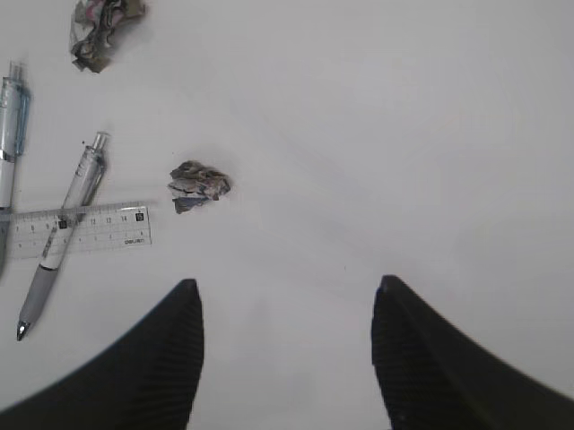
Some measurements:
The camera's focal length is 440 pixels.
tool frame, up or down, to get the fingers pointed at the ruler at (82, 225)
Down.
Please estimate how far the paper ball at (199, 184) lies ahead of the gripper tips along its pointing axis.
15.6 centimeters.
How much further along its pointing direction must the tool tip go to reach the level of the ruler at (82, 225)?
15.9 centimeters.
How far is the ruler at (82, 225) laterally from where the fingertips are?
Left 12.9 centimeters.
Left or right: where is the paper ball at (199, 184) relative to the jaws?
Left.
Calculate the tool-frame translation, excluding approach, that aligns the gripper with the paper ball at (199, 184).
Left 5.0 centimeters and down 3.2 centimeters.
